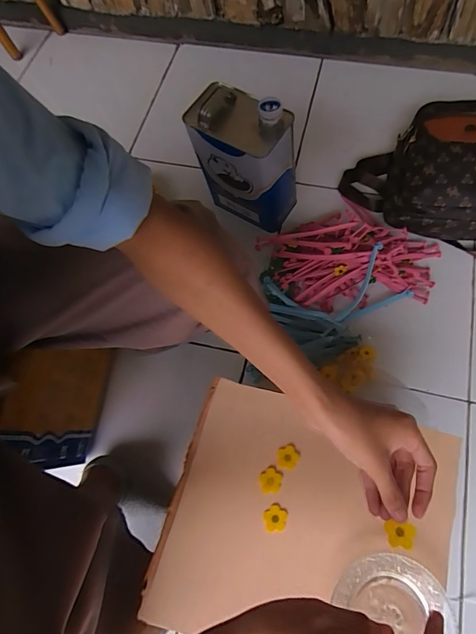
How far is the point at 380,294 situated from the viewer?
0.69 meters

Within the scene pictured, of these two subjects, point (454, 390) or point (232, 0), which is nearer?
point (454, 390)

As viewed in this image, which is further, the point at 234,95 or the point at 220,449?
the point at 234,95

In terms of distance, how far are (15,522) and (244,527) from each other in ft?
0.68

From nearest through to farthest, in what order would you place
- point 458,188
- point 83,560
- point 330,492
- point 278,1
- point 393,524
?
point 393,524 < point 83,560 < point 330,492 < point 458,188 < point 278,1

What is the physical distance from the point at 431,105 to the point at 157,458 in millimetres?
833

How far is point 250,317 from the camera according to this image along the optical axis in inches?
12.01

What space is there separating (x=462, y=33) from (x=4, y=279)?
1.00 meters

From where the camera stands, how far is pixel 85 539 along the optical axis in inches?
14.93

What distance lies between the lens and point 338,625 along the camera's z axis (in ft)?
0.85

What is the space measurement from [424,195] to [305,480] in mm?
507

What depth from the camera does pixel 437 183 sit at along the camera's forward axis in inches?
23.64

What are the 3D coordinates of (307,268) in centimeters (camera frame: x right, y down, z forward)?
(13.5, -9.4, 68.9)

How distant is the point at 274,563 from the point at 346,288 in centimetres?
44.7

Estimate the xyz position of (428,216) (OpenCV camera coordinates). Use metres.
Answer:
(0.346, -0.183, 0.627)

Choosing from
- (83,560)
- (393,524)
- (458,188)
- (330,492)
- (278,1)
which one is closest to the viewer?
(393,524)

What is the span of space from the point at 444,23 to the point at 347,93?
0.26 meters

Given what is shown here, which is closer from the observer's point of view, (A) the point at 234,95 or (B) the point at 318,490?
(B) the point at 318,490

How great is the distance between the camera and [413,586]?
36.9cm

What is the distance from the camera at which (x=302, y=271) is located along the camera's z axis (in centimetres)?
69.1

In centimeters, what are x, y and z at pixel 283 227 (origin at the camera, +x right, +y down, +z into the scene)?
(10.3, -19.3, 77.6)

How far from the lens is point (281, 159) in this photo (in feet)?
1.98

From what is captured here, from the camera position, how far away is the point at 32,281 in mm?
403
